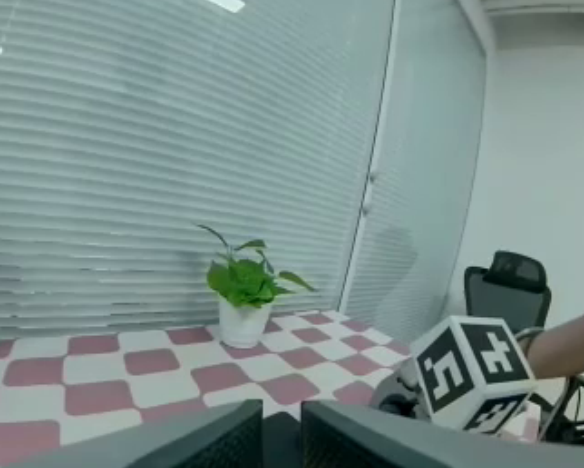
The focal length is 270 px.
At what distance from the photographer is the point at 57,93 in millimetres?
350

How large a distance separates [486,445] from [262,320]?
45.9 cm

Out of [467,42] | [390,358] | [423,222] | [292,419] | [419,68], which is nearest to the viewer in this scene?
[292,419]

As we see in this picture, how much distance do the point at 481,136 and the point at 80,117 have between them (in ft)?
6.685

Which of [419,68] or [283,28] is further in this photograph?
[419,68]

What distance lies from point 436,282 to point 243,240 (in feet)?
4.075

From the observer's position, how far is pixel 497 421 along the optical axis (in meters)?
0.155

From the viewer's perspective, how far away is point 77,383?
0.274 meters

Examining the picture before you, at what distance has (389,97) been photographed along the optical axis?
865mm

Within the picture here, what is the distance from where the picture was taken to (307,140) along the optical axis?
69.5cm

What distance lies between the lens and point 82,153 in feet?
1.294

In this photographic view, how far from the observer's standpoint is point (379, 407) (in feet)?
0.829

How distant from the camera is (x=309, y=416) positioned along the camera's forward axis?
92mm

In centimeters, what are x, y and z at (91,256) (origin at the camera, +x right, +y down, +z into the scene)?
(-35.8, 3.2, 42.3)

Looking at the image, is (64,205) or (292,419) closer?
(292,419)

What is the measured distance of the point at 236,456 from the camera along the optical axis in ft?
0.249

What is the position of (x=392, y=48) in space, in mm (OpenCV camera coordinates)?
(345, -650, 846)

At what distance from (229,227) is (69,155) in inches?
13.34

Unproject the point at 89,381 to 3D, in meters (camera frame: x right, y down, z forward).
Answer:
(-0.276, 0.194, 0.285)

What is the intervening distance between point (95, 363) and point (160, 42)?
56.9 centimetres

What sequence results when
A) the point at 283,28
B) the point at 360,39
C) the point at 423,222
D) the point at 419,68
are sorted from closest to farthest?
the point at 283,28 < the point at 360,39 < the point at 419,68 < the point at 423,222

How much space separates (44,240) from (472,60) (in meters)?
2.115

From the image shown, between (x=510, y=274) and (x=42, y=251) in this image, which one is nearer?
(x=42, y=251)
